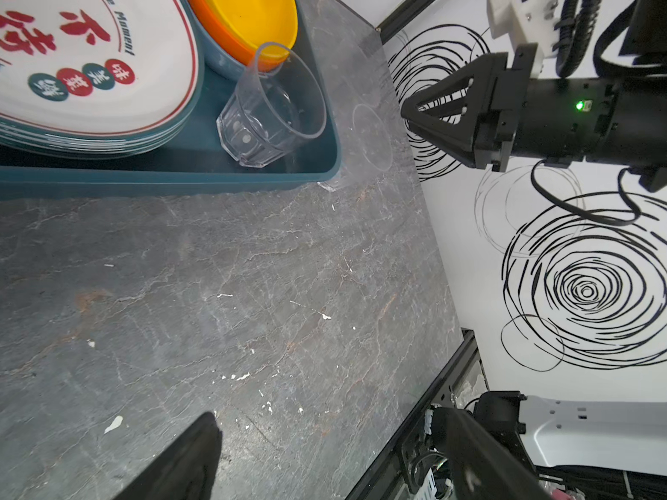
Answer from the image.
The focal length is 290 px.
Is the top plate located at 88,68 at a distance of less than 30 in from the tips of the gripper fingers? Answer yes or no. yes
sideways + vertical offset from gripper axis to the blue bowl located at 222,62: 4.2 in left and 4.9 in up
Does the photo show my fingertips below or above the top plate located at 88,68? below
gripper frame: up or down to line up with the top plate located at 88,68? up
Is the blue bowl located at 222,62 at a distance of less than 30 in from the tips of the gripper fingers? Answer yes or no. yes
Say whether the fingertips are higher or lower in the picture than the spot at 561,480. higher
